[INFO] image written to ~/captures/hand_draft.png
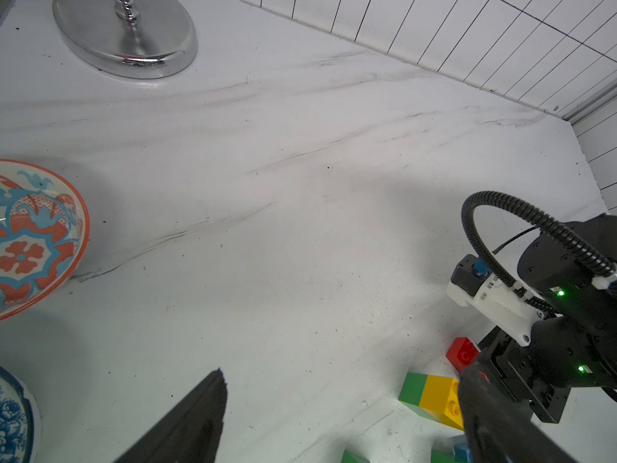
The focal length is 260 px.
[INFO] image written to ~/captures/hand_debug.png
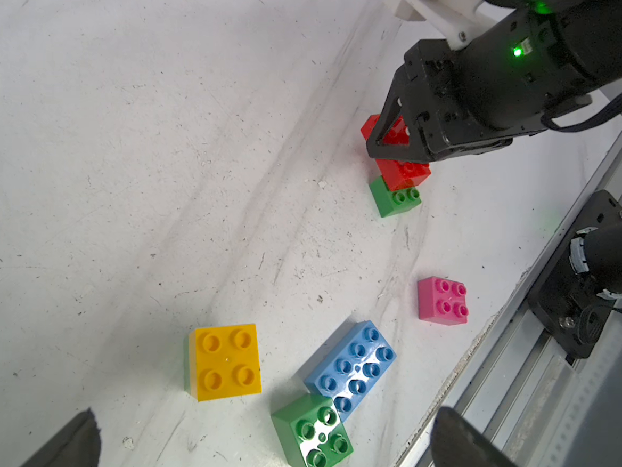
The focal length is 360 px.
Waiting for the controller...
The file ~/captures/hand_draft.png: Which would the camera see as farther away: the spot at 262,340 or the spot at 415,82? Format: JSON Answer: {"estimate": "spot at 415,82"}
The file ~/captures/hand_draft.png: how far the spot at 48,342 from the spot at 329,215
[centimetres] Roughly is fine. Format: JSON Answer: {"estimate_cm": 29}
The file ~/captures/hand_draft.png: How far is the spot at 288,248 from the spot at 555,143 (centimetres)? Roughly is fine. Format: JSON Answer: {"estimate_cm": 71}
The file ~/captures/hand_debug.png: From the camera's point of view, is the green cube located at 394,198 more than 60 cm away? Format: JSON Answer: {"estimate": false}
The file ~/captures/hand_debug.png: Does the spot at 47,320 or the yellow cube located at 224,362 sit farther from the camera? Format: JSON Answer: {"estimate": "spot at 47,320"}
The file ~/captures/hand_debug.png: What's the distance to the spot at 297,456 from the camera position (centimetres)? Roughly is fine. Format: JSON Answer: {"estimate_cm": 22}
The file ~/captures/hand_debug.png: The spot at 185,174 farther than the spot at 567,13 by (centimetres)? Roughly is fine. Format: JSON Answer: {"estimate_cm": 9}
